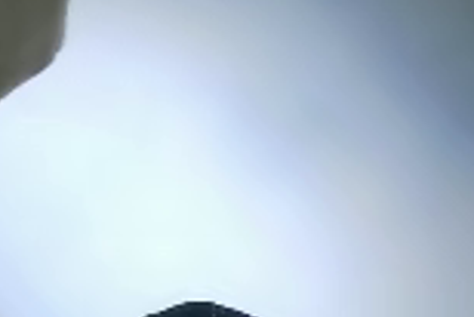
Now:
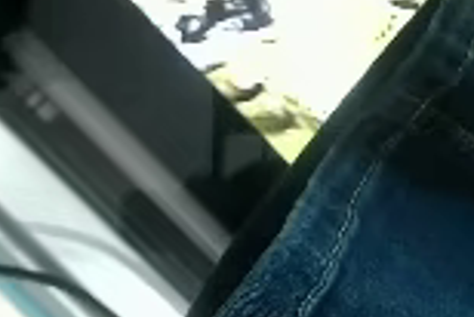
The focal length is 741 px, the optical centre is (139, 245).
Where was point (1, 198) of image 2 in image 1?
out of view
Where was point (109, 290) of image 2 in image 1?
out of view
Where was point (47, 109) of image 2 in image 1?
out of view
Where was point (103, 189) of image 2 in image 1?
out of view
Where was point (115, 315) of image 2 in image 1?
out of view
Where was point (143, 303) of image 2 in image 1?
out of view
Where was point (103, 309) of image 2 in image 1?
out of view
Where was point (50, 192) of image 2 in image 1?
out of view
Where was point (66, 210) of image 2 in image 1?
out of view
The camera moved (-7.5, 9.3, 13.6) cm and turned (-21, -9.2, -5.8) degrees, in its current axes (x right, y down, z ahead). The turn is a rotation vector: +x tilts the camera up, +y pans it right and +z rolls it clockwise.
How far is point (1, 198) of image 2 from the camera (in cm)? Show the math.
Same point in image 1: out of view, so can't triangulate
Depth ~ 30.2 cm
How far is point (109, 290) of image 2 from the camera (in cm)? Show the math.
Same point in image 1: out of view, so can't triangulate
Depth ~ 30.2 cm
